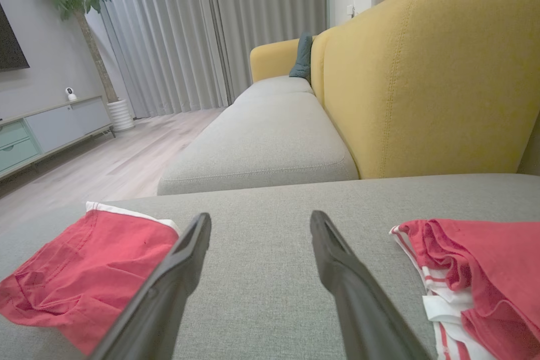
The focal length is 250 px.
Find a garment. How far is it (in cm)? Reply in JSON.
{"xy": [69, 291], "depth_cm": 23.2}
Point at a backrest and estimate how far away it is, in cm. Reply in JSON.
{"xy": [438, 64], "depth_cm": 41.5}
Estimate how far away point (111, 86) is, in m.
3.108
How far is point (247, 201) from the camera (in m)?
0.420
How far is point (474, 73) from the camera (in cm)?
41.1
